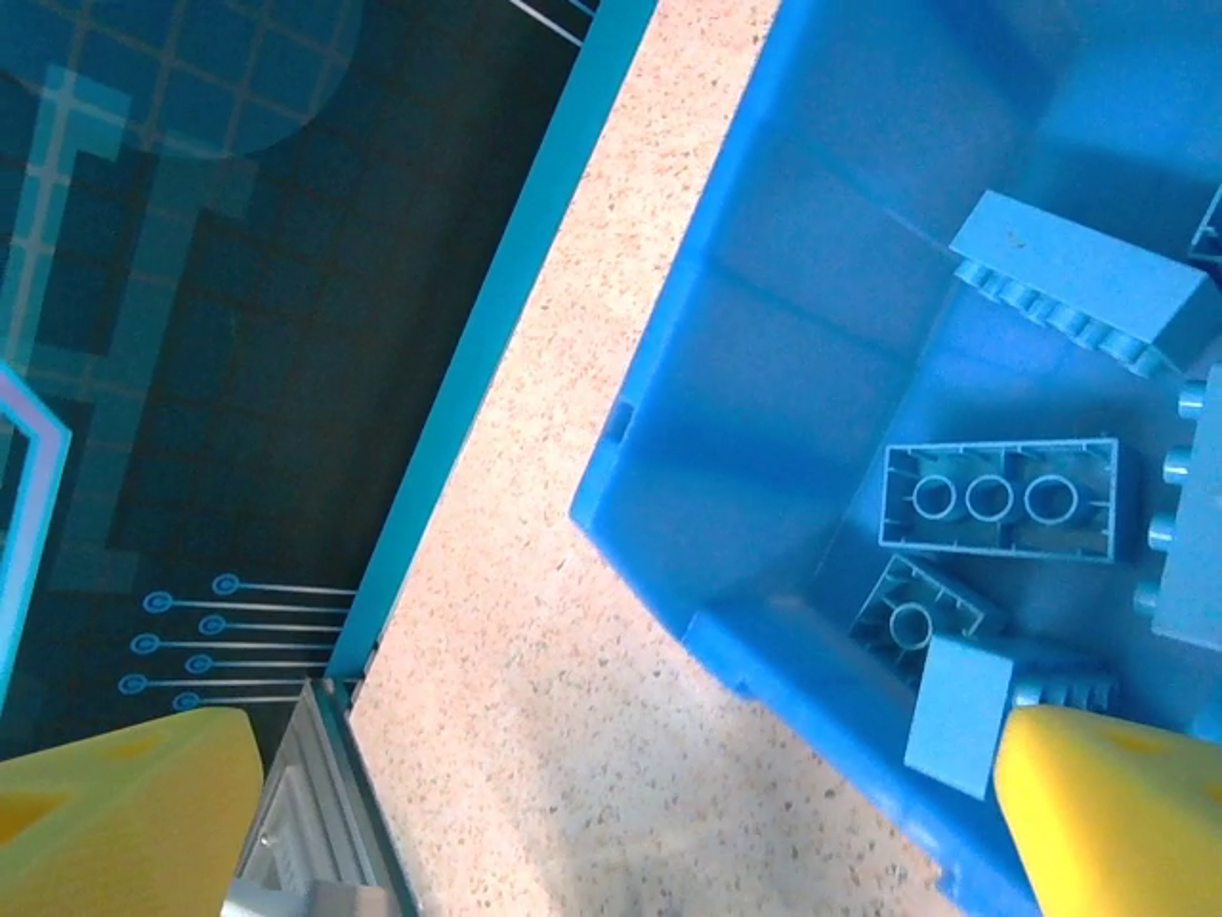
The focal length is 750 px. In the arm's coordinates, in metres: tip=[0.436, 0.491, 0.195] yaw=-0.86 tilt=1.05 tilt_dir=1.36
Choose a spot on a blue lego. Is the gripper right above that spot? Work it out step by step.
Blue lego: at (1121, 300)
Going straight down, the gripper lands at: (981, 718)
Offset right in the image ≈ 0.038 m
Offset up in the image ≈ 0.099 m
Image right, in the arm's axes = (cos(yaw), sin(yaw)) = (cos(-0.86), sin(-0.86)) = (0.652, -0.758)
Image up, in the arm's axes = (-sin(yaw), cos(yaw)) = (0.758, 0.652)
Move = offset right * image right + offset up * image up = 0.038 * (0.652, -0.758) + 0.099 * (0.758, 0.652) = (0.100, 0.036) m
New position = tip + move = (0.436, 0.491) + (0.100, 0.036) = (0.536, 0.527) m
Length of the move = sqrt(0.100^2 + 0.036^2) = 0.106 m
Lined up (within 0.02 m)? 0.106 >= 0.02, so no
